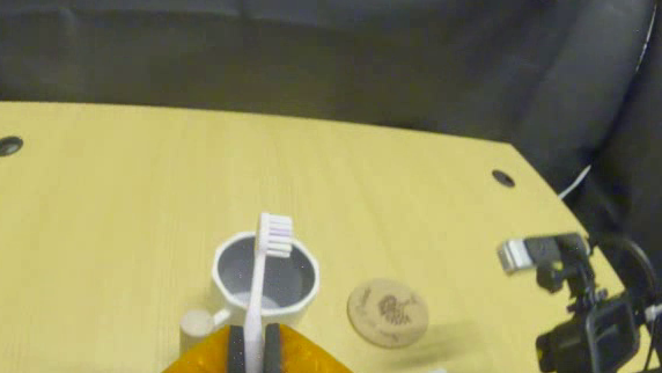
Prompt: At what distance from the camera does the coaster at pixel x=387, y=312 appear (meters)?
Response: 0.398

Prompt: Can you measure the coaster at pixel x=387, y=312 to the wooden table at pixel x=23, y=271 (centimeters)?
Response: 41.3

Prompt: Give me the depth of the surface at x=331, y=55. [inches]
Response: 26.3

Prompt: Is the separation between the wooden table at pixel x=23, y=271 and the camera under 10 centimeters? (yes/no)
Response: no

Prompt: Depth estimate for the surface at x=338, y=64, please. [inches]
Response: 26.8

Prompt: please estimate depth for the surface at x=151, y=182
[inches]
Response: 18.4

